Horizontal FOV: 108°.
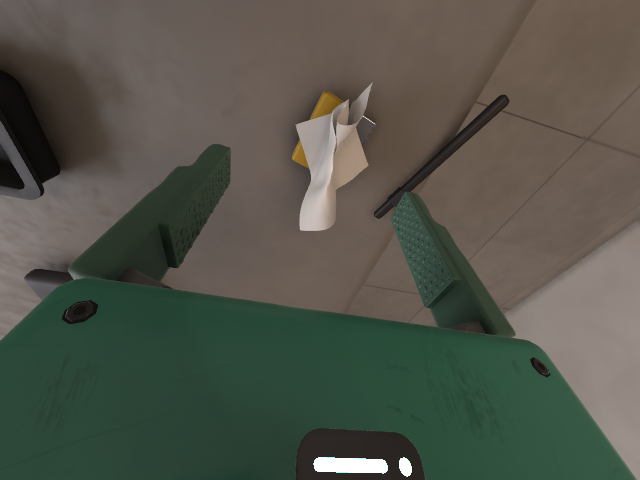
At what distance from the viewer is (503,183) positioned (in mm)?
1064

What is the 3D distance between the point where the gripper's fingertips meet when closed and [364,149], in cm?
10.6

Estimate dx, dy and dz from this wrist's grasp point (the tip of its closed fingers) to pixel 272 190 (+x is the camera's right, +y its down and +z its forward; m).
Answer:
(-0.051, -0.021, 0.109)

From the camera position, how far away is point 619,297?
1213 mm

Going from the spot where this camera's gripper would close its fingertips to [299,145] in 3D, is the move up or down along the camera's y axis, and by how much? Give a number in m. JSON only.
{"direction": "up", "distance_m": 0.050}

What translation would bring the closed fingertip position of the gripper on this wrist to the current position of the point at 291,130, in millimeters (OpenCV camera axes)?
(-25, -67, 69)

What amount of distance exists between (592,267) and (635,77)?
40.00 inches

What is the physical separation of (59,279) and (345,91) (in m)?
0.422

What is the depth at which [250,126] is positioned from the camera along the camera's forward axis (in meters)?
0.209

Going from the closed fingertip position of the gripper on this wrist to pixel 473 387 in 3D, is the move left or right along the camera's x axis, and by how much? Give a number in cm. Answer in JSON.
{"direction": "right", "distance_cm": 3.1}

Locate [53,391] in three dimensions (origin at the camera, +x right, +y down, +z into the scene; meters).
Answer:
(-0.035, 0.020, 0.031)

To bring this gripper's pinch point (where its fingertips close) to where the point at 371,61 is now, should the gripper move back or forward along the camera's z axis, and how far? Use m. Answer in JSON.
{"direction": "forward", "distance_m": 0.036}

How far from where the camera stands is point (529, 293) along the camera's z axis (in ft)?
5.297

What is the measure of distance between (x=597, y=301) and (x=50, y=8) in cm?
212.1

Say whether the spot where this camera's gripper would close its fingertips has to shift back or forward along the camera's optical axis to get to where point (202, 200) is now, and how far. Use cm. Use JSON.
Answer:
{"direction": "back", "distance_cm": 4.3}

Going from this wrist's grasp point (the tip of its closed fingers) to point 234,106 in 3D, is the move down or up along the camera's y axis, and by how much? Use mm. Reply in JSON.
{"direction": "up", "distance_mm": 81}

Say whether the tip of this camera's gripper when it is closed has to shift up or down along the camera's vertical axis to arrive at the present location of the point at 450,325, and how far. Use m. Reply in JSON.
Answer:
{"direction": "down", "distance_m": 0.067}

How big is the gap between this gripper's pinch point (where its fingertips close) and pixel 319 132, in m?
0.079

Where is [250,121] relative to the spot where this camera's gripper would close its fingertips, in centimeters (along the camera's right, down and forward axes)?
(-6.1, -7.3, 6.4)

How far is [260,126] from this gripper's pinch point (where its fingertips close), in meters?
0.110
